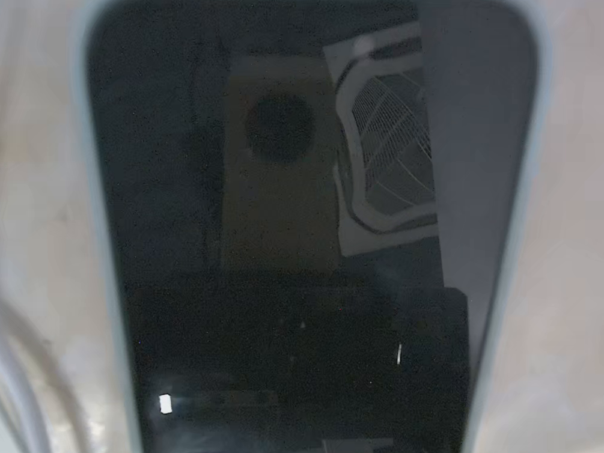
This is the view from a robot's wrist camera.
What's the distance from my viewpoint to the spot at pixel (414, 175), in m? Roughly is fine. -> 0.08 m
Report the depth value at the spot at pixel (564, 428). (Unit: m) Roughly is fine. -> 0.10 m
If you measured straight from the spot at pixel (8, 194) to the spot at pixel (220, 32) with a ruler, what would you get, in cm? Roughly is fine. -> 5 cm
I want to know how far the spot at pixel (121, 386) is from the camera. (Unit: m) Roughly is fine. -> 0.08 m
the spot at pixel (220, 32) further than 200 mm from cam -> Nope
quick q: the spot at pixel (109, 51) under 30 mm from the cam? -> Nope
